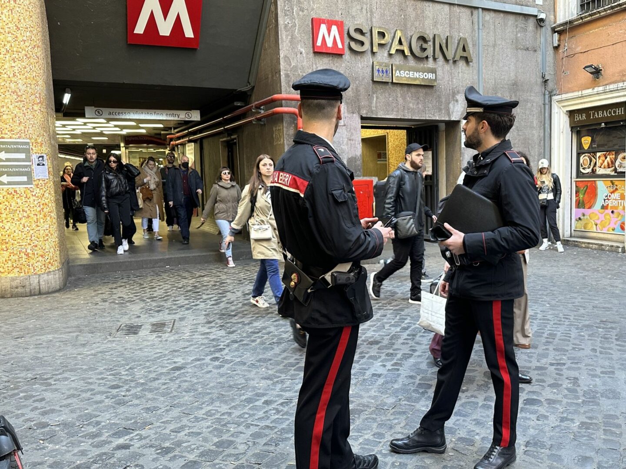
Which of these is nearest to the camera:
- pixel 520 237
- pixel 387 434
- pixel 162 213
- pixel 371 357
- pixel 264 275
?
pixel 520 237

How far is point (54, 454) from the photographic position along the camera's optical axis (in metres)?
3.27

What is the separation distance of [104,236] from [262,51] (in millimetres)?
6584

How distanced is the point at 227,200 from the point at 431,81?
16.7 ft

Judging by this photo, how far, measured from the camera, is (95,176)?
10393 mm

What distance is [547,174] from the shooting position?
1109 cm

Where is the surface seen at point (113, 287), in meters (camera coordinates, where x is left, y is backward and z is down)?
(3.07, -8.27, 0.81)

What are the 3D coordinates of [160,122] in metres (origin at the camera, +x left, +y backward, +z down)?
(4.67, -16.46, -3.43)

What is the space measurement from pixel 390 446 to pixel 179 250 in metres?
8.27

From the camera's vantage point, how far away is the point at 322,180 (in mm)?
2342

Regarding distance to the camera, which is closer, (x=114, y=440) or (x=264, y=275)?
(x=114, y=440)

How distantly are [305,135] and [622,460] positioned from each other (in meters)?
2.51

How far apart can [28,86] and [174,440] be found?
248 inches

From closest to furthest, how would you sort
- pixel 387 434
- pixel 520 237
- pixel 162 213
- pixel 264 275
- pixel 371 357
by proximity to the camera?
pixel 520 237 → pixel 387 434 → pixel 371 357 → pixel 264 275 → pixel 162 213

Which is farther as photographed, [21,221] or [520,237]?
[21,221]

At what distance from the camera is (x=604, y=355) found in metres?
4.71

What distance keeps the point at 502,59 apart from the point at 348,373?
1136 cm

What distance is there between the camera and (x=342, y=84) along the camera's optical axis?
99.1 inches

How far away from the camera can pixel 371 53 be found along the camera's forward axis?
1075 cm

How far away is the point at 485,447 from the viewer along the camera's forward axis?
3.21 meters

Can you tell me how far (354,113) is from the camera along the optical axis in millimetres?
10709

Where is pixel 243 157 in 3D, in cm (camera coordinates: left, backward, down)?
(157, -1218, -175)

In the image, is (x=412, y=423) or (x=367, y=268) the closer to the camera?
(x=412, y=423)
